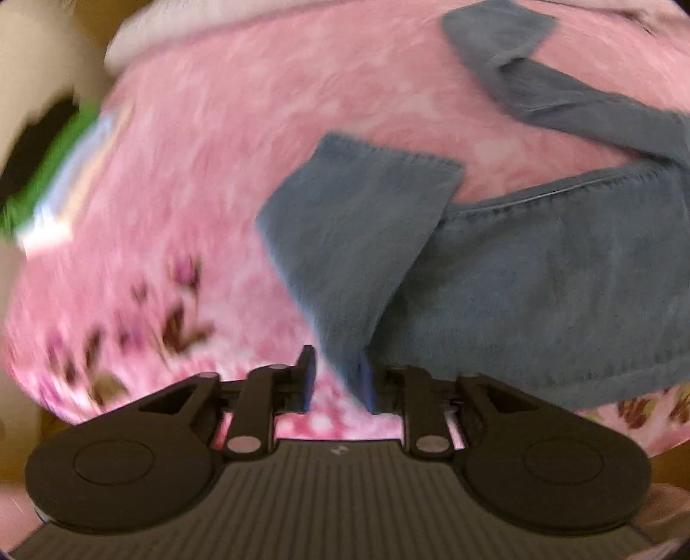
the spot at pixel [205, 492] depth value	5.2 cm
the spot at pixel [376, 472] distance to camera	6.0 cm
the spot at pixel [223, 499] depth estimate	5.1 cm
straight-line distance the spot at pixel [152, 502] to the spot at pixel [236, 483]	1.9 cm
